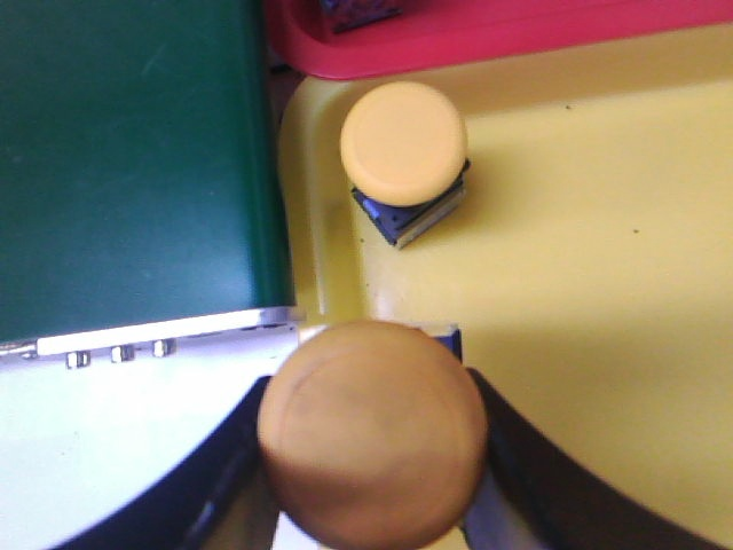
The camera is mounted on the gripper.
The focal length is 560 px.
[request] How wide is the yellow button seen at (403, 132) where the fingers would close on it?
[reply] approximately 4 cm
